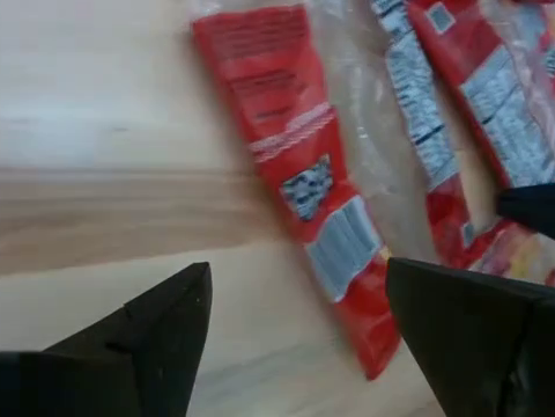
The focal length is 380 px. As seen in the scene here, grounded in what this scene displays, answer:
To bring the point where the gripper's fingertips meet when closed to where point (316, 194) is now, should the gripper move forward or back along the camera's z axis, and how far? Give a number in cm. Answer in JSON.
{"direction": "forward", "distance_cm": 3.8}

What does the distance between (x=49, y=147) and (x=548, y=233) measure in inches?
8.30

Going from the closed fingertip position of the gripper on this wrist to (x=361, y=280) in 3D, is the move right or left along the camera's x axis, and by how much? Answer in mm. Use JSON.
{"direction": "right", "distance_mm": 29}

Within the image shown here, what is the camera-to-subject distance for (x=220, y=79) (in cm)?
13.1

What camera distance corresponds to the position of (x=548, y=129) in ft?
0.840

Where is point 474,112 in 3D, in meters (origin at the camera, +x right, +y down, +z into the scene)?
(0.109, -0.053, 0.211)

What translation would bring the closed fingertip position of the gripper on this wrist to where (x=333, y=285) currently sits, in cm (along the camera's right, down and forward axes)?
(1.7, 1.1, 4.3)

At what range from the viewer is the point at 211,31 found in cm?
12.7

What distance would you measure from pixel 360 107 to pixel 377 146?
2.0cm

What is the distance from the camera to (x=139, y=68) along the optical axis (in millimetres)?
121

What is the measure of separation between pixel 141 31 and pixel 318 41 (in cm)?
7.3

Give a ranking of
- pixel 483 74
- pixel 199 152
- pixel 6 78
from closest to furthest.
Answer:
1. pixel 6 78
2. pixel 199 152
3. pixel 483 74

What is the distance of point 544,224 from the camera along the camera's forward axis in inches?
7.10

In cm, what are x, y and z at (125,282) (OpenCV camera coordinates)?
(-4.8, 2.3, 11.5)

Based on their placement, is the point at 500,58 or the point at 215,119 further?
the point at 500,58

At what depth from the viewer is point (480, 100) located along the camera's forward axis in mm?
213

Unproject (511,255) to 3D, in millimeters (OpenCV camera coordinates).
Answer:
(146, 29, 238)

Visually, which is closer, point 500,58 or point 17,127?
point 17,127

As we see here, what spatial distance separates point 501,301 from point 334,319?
105mm

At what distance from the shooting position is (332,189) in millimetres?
152

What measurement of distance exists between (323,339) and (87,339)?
120 mm

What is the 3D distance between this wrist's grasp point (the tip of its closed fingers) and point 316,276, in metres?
0.055

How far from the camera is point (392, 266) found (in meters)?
0.104

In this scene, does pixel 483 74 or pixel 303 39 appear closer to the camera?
pixel 303 39

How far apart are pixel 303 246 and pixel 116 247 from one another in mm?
69

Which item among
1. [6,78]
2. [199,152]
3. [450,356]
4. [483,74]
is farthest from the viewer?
[483,74]

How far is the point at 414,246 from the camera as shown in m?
0.189
